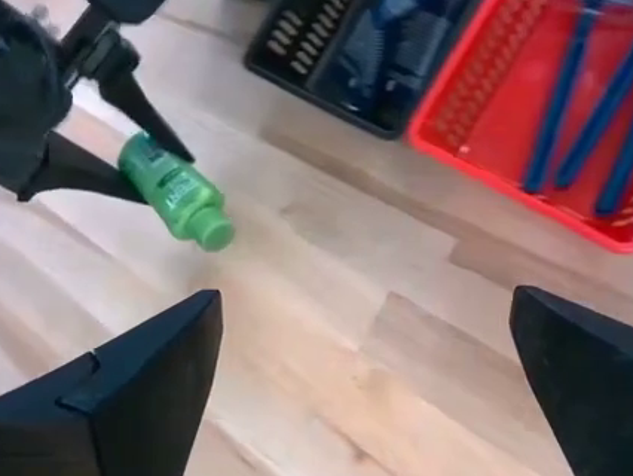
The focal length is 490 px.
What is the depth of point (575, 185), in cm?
25.3
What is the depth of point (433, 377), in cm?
27.0
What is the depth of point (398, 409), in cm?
27.5
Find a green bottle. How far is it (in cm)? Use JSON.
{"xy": [187, 200], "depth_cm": 28.4}
